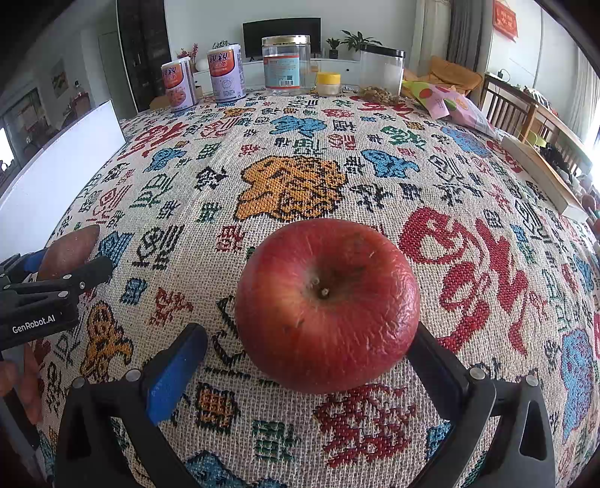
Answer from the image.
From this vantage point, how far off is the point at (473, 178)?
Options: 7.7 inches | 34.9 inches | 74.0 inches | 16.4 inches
7.7 inches

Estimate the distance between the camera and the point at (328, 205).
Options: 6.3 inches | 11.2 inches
6.3 inches

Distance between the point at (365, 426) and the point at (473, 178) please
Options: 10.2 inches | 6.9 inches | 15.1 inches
10.2 inches

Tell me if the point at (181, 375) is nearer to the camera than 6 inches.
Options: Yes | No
Yes

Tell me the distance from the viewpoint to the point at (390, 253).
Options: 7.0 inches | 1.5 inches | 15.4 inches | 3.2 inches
3.2 inches

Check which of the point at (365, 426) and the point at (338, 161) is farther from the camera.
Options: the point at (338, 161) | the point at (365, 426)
the point at (338, 161)

